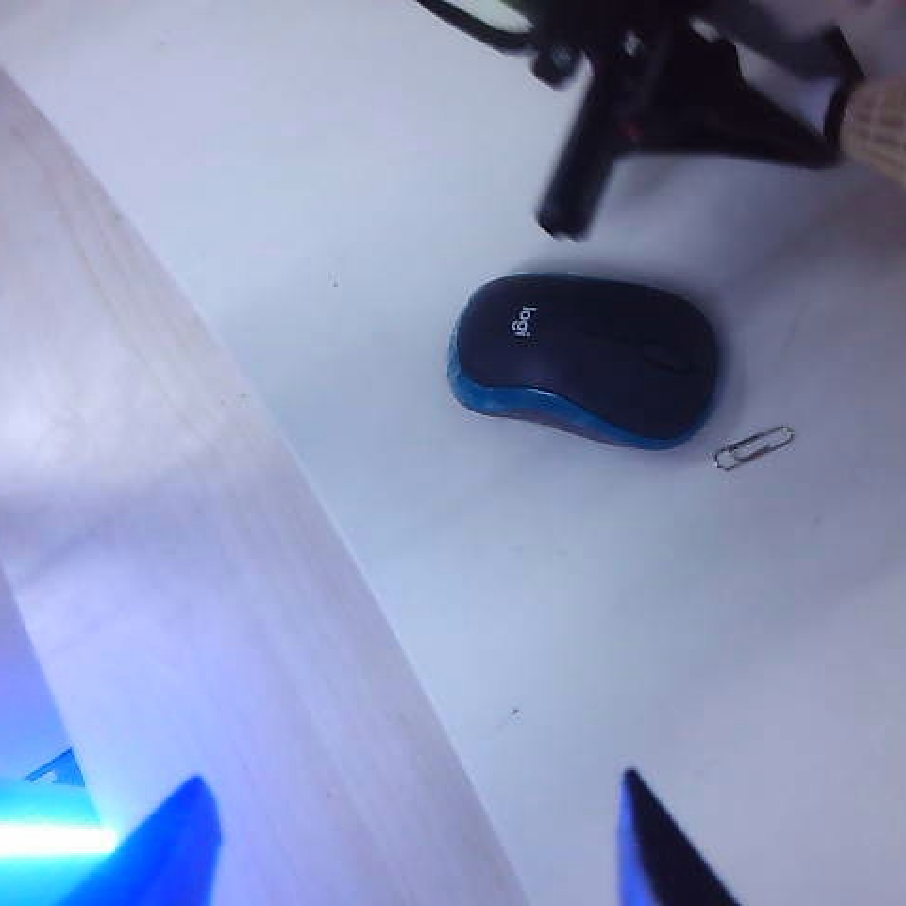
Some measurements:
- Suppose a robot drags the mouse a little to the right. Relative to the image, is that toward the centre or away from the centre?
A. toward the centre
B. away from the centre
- B
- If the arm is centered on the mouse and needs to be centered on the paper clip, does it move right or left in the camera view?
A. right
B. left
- A
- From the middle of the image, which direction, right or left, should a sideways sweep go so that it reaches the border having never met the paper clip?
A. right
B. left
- B
